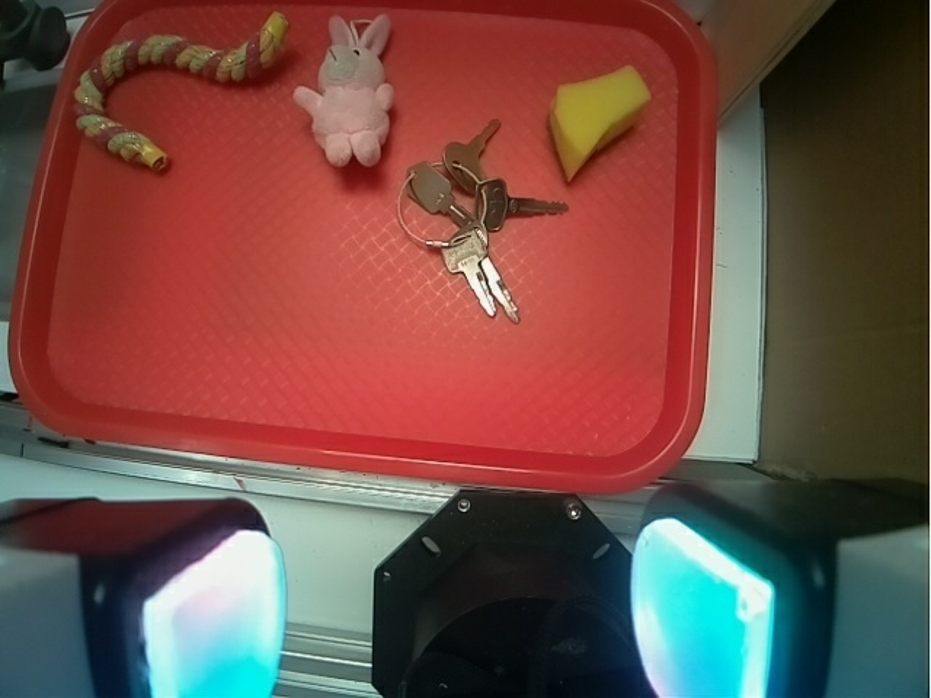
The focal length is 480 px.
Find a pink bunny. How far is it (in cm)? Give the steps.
Position in the image: (349, 105)
Opposite edges: (294, 90), (393, 90)
Apparent size = 393 − 294 = 99 px
True size ≈ 5.6 cm
Depth = focal length × true size ÷ apparent size = 480 × 5.6 ÷ 99 = 27.2 cm
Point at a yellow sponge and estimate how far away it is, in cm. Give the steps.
Position in the image: (597, 117)
Opposite edges: (554, 143), (636, 70)
Apparent size = √((636 − 554)² + (143 − 70)²) = 110 px
True size ≈ 6.1 cm
Depth = focal length × true size ÷ apparent size = 480 × 6.1 ÷ 110 = 26.6 cm
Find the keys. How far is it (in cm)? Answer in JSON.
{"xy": [469, 218], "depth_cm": 28.0}
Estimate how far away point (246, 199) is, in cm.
28.7
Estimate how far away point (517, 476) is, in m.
0.263
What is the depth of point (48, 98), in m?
0.299
